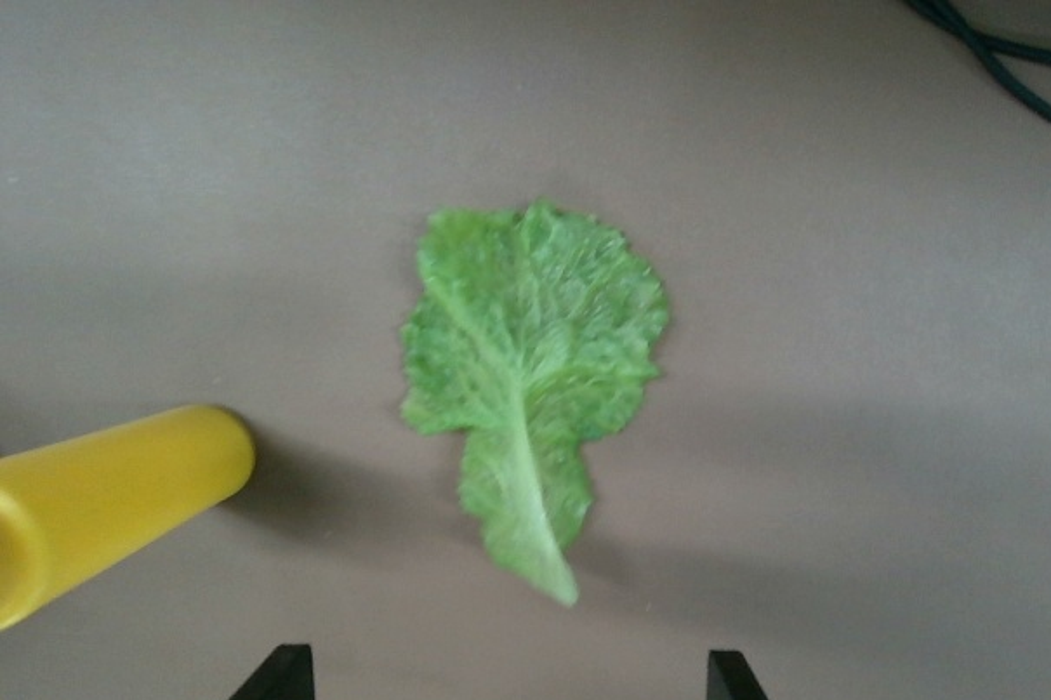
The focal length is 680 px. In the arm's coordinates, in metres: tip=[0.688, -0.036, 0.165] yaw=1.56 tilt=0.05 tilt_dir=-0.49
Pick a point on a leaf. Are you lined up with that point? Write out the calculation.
Leaf: at (528, 376)
Where the gripper would land: (540, 508)
Offset right in the picture: about -0.005 m
Offset up in the picture: about 0.056 m
Picture right, in the arm's axes = (cos(yaw), sin(yaw)) = (cos(1.56), sin(1.56)) = (0.011, 1.000)
Picture up, in the arm's axes = (-sin(yaw), cos(yaw)) = (-1.000, 0.011)
Move = offset right * picture right + offset up * picture up = -0.005 * (0.011, 1.000) + 0.056 * (-1.000, 0.011) = (-0.056, -0.004) m
Target = tip + move = (0.688, -0.036) + (-0.056, -0.004) = (0.632, -0.040) m
Distance to move = sqrt((-0.056)^2 + (-0.004)^2) = 0.056 m
Lined up (within 0.02 m)? 0.056 >= 0.02, so no
